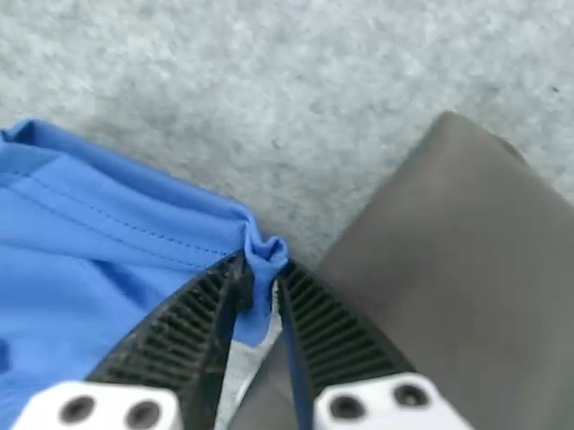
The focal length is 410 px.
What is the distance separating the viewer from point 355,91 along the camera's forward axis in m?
0.14

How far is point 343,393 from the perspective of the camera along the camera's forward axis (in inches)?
2.96

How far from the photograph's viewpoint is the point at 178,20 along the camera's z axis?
13.3cm

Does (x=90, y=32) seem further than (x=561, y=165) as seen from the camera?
No

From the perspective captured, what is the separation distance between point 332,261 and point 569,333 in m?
0.08

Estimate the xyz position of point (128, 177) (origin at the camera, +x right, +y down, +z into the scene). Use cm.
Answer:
(-5.3, -1.1, 14.2)

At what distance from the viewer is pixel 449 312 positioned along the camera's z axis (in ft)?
0.43

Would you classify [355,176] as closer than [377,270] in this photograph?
No

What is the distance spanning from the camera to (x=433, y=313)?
0.432 feet

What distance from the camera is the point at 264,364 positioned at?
151mm

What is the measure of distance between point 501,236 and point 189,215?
10.1 cm

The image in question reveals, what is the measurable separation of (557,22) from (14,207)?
19.6cm

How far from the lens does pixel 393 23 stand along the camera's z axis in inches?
5.35

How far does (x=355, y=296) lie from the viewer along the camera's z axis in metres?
0.13

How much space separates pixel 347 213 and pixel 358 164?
0.065 ft

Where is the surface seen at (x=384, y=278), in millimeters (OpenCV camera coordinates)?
(32, 21, 128)

